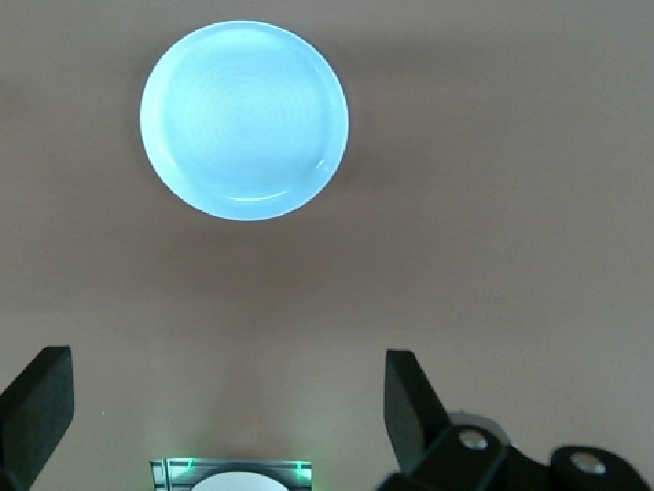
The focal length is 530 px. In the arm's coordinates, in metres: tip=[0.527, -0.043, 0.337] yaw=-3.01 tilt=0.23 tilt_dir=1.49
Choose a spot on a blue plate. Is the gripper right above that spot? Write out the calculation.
Blue plate: pixel (243, 105)
Spot straight below the gripper: (271, 110)
Offset right in the picture ≈ -0.025 m
Offset up in the picture ≈ 0.004 m
Picture right, in the arm's axes = (cos(yaw), sin(yaw)) = (cos(-3.01), sin(-3.01)) = (-0.991, -0.131)
Picture up, in the arm's axes = (-sin(yaw), cos(yaw)) = (0.131, -0.991)
Move = offset right × picture right + offset up × picture up = -0.025 × (-0.991, -0.131) + 0.004 × (0.131, -0.991) = (0.025, -0.001) m
New position = tip + move = (0.527, -0.043) + (0.025, -0.001) = (0.552, -0.044) m
Distance to move = √(0.025² + (-0.001)²) = 0.025 m
Lined up (within 0.02 m)? 0.025 ≥ 0.02, so no
